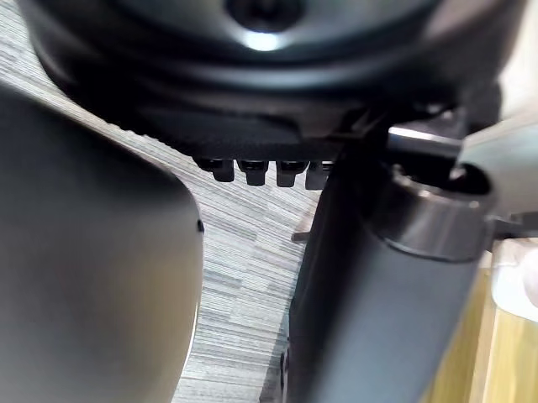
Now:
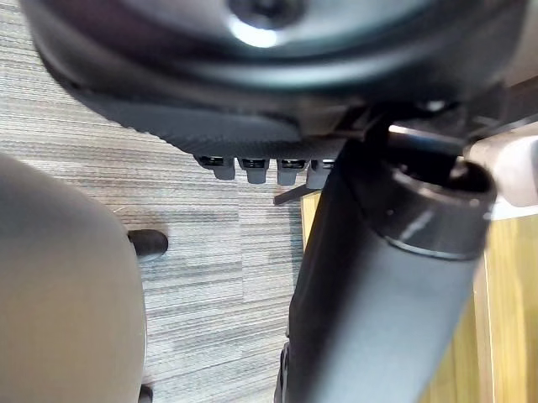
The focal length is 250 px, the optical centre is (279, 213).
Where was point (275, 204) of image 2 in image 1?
[292, 240]
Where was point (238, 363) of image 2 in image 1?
[198, 385]
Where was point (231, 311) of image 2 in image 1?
[214, 326]
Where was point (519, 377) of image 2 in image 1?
out of view
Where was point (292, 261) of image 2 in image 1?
[288, 299]
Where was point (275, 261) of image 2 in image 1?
[274, 293]
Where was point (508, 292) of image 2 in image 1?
[503, 387]
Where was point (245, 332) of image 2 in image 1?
[219, 353]
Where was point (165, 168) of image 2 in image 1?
hidden
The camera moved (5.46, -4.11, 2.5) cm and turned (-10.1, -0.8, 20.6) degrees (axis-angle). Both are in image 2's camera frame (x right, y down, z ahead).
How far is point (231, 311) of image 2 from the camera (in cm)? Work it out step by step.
In image 1: (214, 326)
Lens distortion: small
Without the rotation = (214, 326) rotated by (10.1, 0.8, -20.6) degrees = (255, 291)
Shift in x = 255 - 231 = 24 px
Pixels from centre = 255 - 279 = -24 px
Depth = (focal length * move right - pixels from centre * move ahead) / shift = (250 * 5.46 - (-24) * 2.5) / 24 = (1365 - (-60)) / 24 = 1425 / 24 = 59.4 cm
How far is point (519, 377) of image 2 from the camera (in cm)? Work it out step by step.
In image 1: out of view, so can't triangulate
Estimated depth: about 27.7 cm
